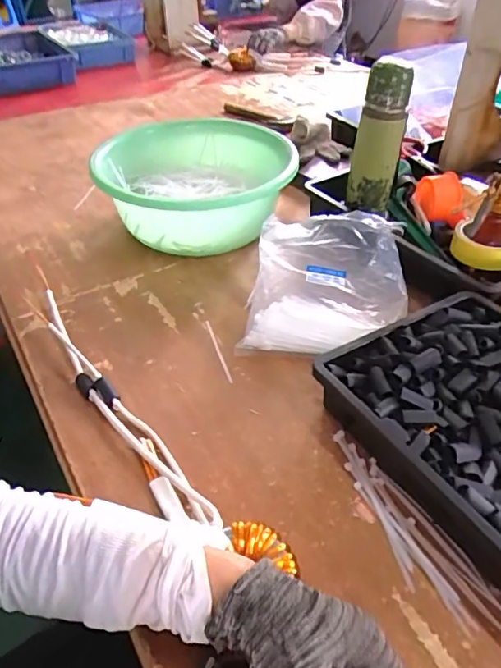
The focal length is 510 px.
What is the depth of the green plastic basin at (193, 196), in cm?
84.3
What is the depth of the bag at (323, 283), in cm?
68.4
